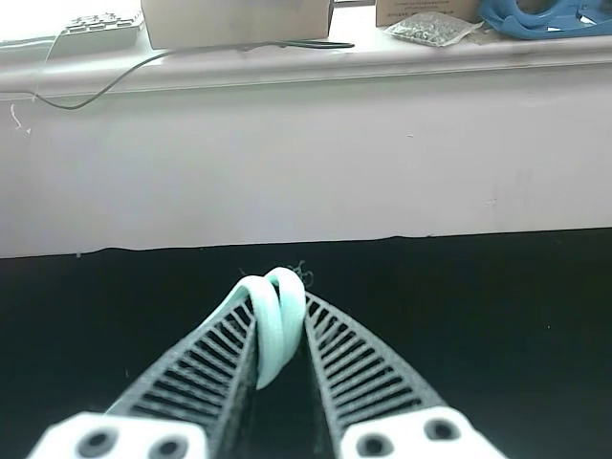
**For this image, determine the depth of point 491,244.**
55.8 cm

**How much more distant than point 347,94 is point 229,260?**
15.2 cm

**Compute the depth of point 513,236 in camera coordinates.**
56.3 cm

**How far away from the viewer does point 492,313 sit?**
47.8 cm

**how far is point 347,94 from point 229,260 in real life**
28.5 cm

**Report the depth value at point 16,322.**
57.8 cm

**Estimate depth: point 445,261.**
54.7 cm

